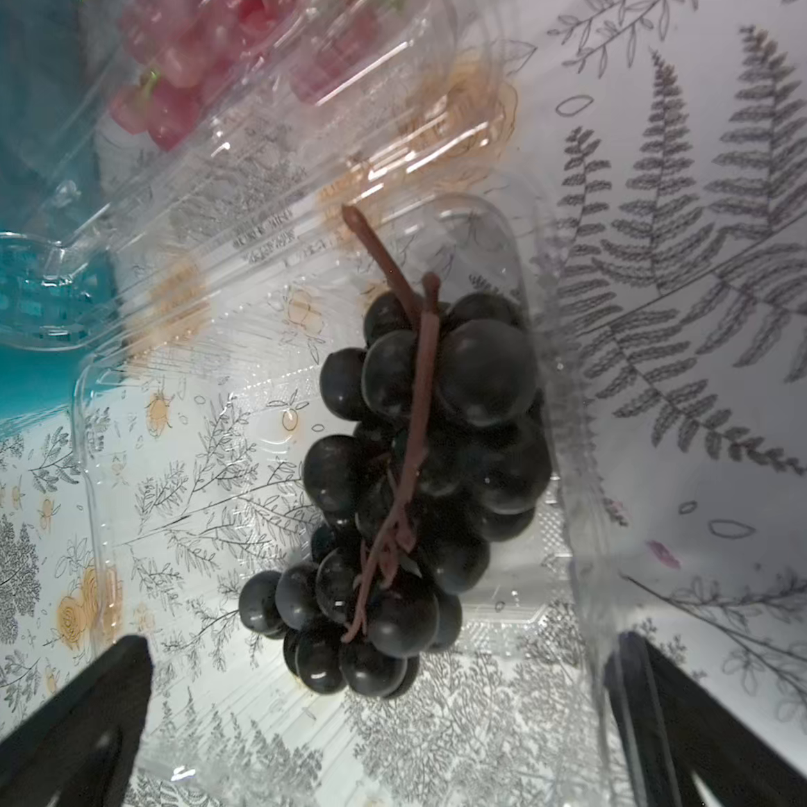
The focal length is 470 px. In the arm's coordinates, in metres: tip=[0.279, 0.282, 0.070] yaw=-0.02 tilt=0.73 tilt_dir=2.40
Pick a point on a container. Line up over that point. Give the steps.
Container: pixel (202, 388)
Spot straight below the gripper: (451, 596)
Gap right in the picture: about -0.135 m
Gap up in the picture: about 0.052 m
Picture right, in the arm's axes = (cos(yaw), sin(yaw)) = (cos(-0.02), sin(-0.02)) = (1.000, -0.020)
Picture up, in the arm's axes = (-sin(yaw), cos(yaw)) = (0.020, 1.000)
Move = gap right * picture right + gap up * picture up = -0.135 * (1.000, -0.020) + 0.052 * (0.020, 1.000) = (-0.134, 0.055) m
Goal = tip + move = (0.279, 0.282) + (-0.134, 0.055) = (0.145, 0.337) m
Distance to move = sqrt((-0.134)^2 + 0.055^2) = 0.145 m
Lined up already (within 0.02 m)? 0.145 >= 0.02, so no
